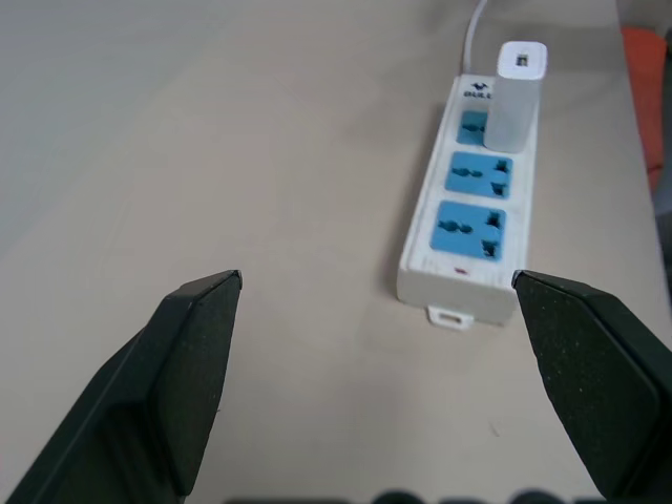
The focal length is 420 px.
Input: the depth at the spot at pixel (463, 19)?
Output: 40.5 centimetres
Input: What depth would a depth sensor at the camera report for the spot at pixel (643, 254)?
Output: 23.0 centimetres
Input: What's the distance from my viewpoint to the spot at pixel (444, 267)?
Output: 19.5 centimetres
